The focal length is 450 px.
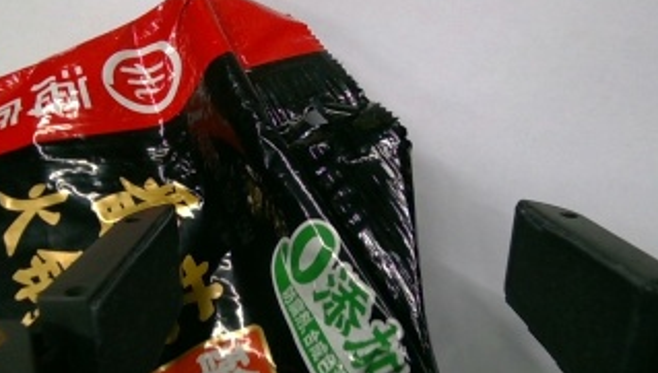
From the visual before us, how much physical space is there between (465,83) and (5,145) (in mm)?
139

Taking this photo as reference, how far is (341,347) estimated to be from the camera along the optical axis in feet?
0.260

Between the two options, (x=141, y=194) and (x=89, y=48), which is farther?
(x=89, y=48)

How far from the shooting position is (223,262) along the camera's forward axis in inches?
3.93

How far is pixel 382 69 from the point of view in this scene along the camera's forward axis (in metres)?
0.160

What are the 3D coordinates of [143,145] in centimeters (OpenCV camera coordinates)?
(-5.2, -1.1, 12.3)

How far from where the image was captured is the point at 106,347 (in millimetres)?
58

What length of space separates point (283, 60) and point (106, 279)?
8.3cm

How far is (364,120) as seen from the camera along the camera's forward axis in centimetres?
10.7

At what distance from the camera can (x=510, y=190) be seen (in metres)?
0.128

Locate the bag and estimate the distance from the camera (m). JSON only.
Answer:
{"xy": [116, 167], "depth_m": 0.117}

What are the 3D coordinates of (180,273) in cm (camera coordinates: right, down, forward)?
(-3.3, 1.9, 9.8)

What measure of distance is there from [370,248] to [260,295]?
0.082 feet

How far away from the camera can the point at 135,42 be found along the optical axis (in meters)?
0.142

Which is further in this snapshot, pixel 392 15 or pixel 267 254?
pixel 392 15

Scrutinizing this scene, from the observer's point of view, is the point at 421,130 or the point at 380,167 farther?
the point at 421,130

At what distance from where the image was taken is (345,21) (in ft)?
0.578

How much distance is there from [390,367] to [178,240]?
5.4 cm
